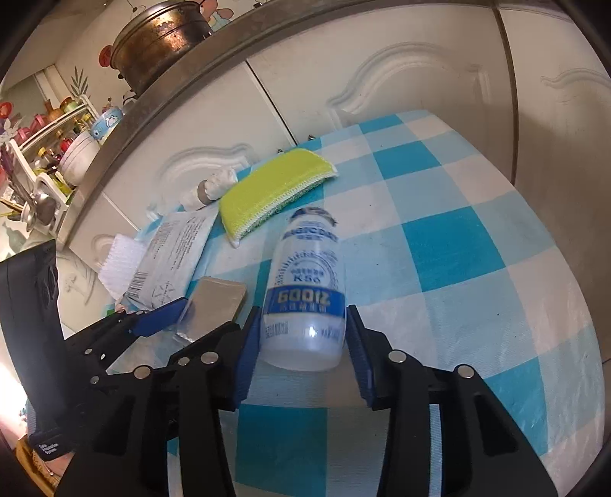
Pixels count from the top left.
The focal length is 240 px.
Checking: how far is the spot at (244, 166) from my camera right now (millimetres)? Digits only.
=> 360
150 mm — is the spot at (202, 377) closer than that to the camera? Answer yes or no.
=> Yes
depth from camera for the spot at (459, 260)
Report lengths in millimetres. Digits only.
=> 119
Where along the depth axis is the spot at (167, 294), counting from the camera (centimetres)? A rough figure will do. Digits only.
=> 20
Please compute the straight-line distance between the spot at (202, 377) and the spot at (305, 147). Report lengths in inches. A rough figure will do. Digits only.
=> 12
